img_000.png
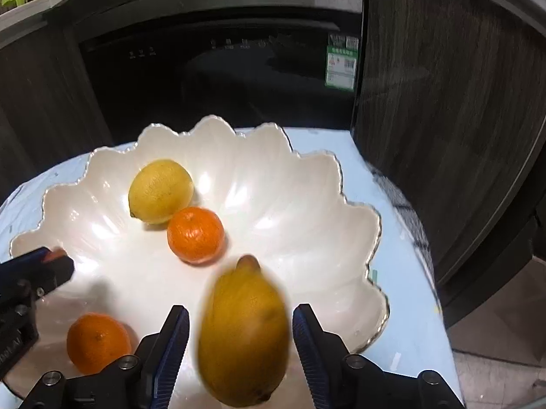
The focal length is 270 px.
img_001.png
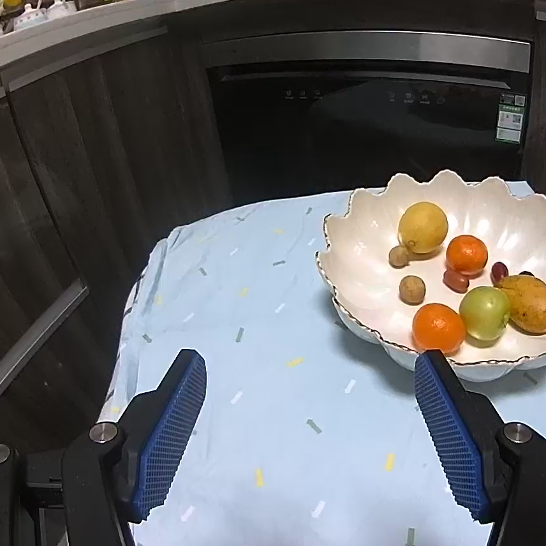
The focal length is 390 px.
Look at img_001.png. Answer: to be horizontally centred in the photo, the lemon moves left.
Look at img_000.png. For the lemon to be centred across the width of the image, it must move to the right.
